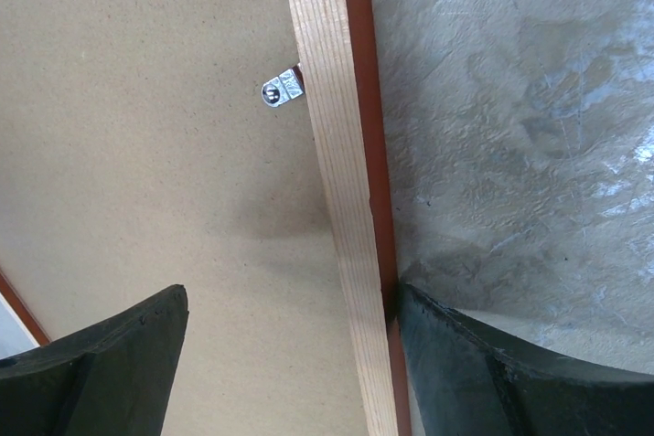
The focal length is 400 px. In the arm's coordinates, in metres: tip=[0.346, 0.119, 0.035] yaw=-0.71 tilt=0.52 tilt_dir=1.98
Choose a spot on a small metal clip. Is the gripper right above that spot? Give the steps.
Small metal clip: at (284, 89)
Where the gripper would land: (308, 271)
Offset right in the picture: about -0.008 m
Offset up in the picture: about 0.071 m
Picture right, in the arm's axes = (cos(yaw), sin(yaw)) = (cos(-0.71), sin(-0.71)) = (0.758, -0.652)
Picture up, in the arm's axes = (-sin(yaw), cos(yaw)) = (0.652, 0.758)
Move = offset right * picture right + offset up * picture up = -0.008 * (0.758, -0.652) + 0.071 * (0.652, 0.758) = (0.040, 0.059) m
Goal = tip + move = (0.346, 0.119) + (0.040, 0.059) = (0.386, 0.178) m
Length of the move = sqrt(0.040^2 + 0.059^2) = 0.071 m
Lined up (within 0.02 m)? 0.071 >= 0.02, so no
